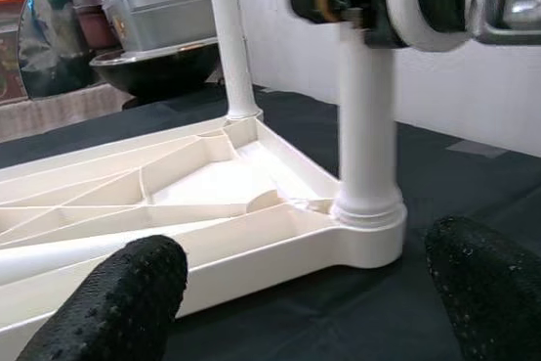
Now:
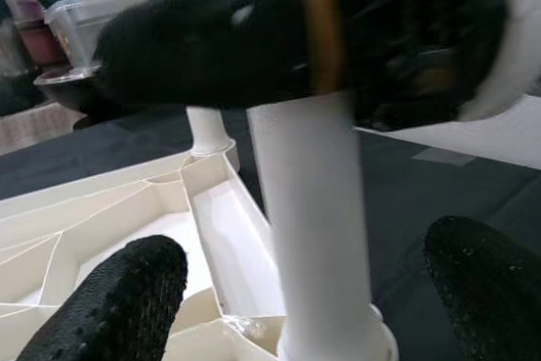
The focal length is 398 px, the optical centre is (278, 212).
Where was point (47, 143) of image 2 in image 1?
[100, 120]
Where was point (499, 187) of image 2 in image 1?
[527, 178]
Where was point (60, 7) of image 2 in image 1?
out of view
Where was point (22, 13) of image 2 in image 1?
out of view
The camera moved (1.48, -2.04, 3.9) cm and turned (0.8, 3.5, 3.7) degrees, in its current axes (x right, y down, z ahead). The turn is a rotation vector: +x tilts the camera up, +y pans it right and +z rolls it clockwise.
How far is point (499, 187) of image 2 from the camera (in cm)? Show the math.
Match in image 1: (527, 178)
Lens distortion: small
With the camera's turn undone = (527, 178) rotated by (-0.8, -3.5, -3.7) degrees = (492, 170)
Disparity in y = 170 - 187 = -17 px
Pixels from centre = 170 - 212 = -42 px
Depth = (focal length * move down - pixels from centre * move ahead) / disparity = (398 * (-2.04) - (-42) * 3.9) / (-17) = (-811.92 - (-163.8)) / (-17) = -648.12 / (-17) = 38.1 cm
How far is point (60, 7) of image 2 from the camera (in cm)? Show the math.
Match in image 1: out of view, so can't triangulate
Depth by eye ~ 78.8 cm
